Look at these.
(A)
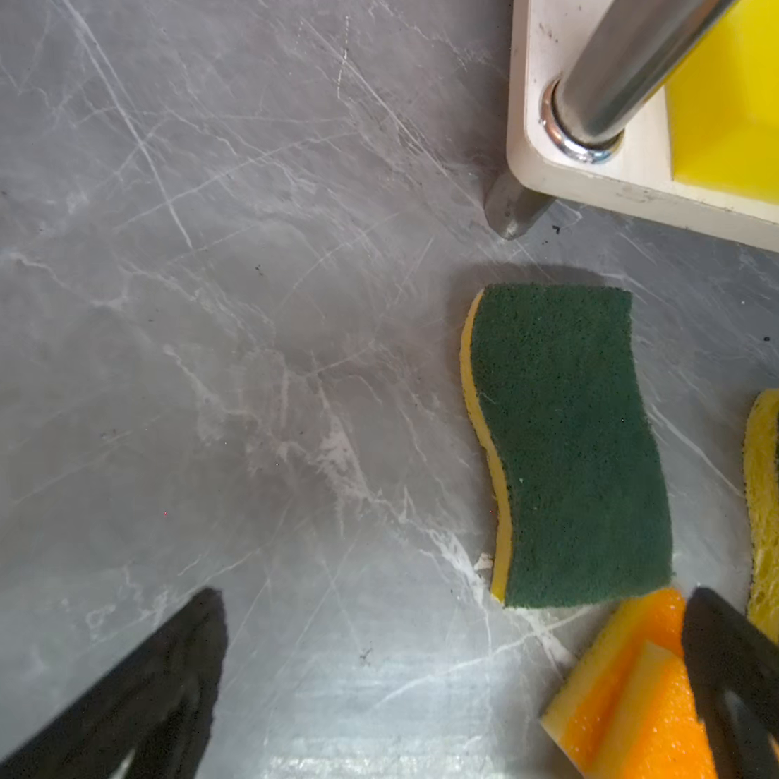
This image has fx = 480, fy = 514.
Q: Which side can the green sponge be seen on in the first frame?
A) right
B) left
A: A
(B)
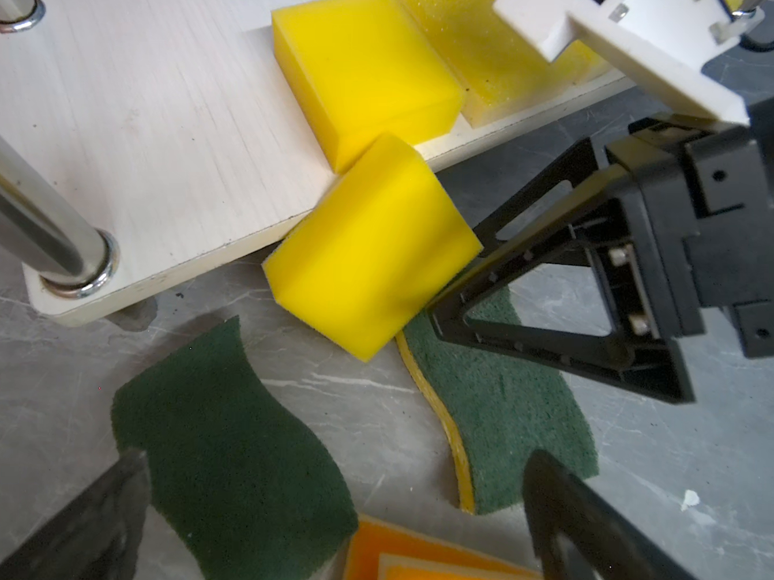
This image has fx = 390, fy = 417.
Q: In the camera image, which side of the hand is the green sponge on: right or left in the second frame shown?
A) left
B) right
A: A
